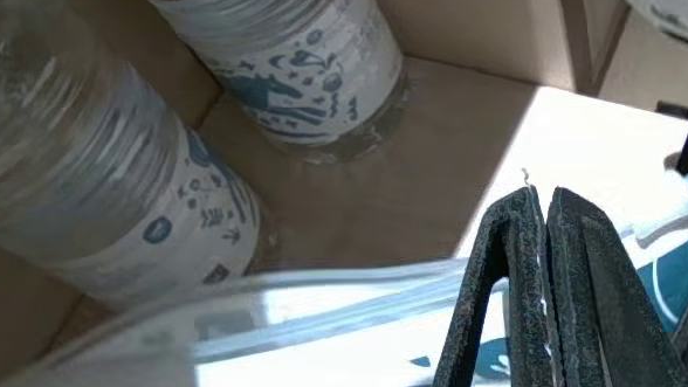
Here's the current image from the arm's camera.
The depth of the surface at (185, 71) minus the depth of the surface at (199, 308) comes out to 71 mm.
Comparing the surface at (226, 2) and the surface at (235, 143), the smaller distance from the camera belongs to the surface at (226, 2).
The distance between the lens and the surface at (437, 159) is 323 mm.
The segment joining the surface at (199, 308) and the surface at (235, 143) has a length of 100 mm.
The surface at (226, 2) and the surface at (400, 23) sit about 100 mm from each other.
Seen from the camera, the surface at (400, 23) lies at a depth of 337 mm.
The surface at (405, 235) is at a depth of 310 mm.
